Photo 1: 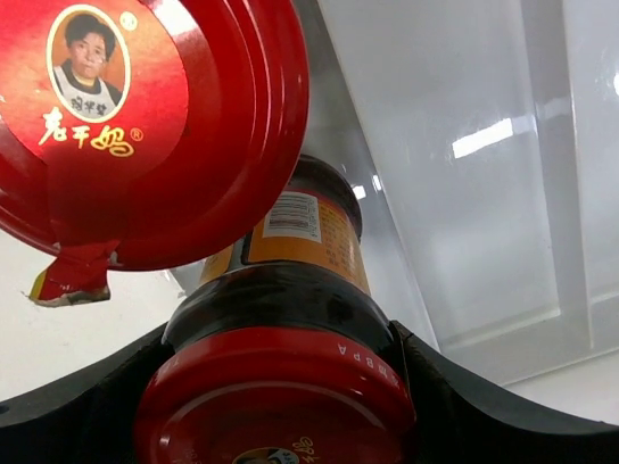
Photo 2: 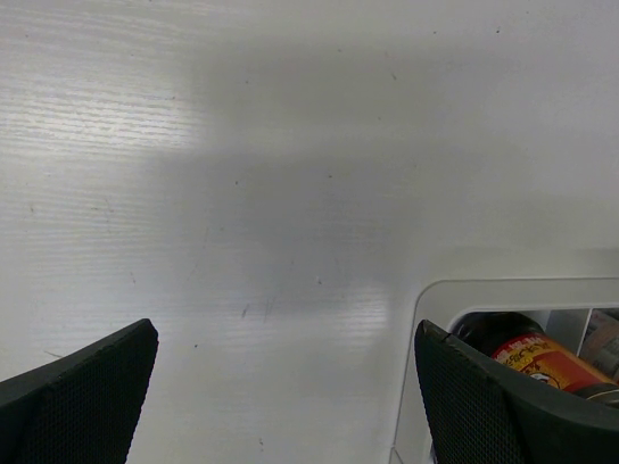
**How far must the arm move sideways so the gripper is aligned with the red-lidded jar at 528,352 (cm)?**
13.8 cm right.

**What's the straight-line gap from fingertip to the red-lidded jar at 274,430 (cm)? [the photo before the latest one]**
Roughly 5.9 cm.

